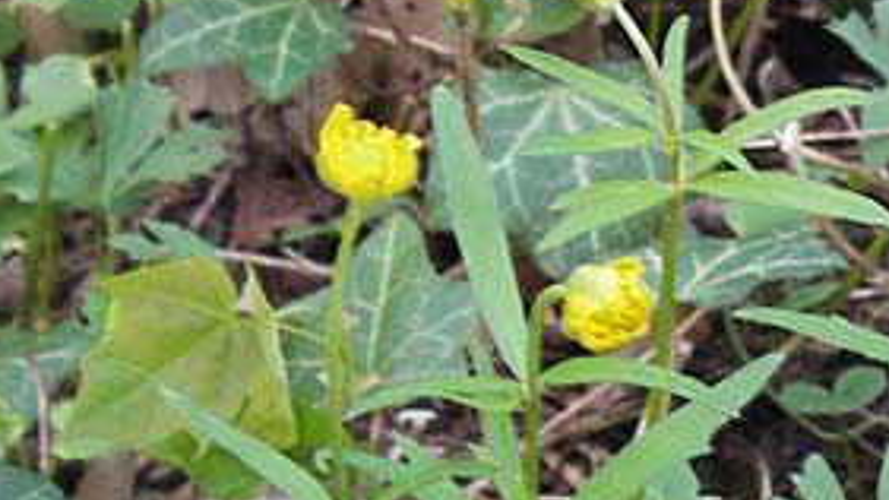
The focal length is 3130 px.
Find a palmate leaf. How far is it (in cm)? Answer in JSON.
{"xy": [251, 14], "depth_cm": 99.8}
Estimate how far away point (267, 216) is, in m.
1.035
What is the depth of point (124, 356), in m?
0.802
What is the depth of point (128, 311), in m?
0.797
